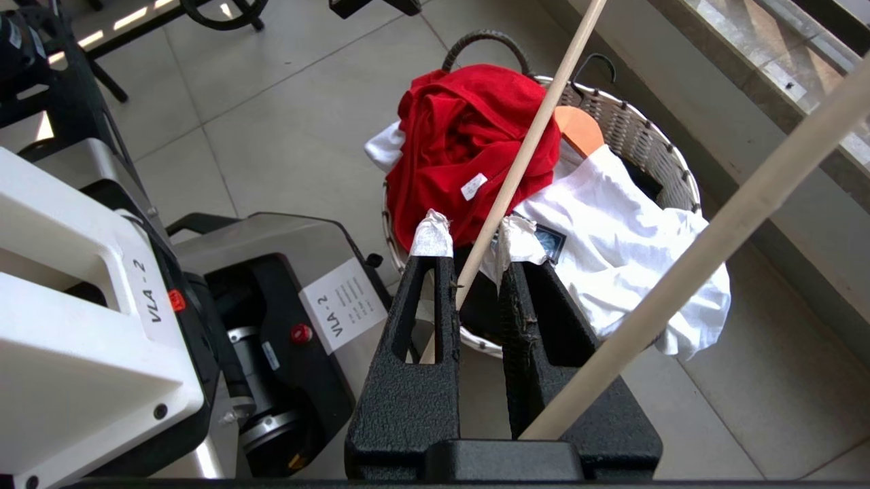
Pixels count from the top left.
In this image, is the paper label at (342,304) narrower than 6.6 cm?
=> no
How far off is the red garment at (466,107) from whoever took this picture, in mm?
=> approx. 483 mm
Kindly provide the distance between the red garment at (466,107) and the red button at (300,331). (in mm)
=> approx. 361 mm
